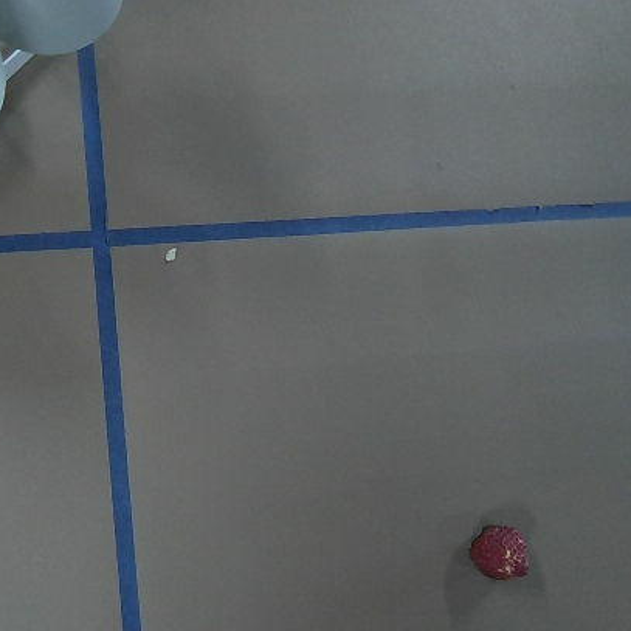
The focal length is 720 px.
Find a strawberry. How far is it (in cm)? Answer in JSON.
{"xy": [498, 549], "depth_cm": 39.7}
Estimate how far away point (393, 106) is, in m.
0.438
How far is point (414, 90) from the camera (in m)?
0.440
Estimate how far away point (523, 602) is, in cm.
42.5
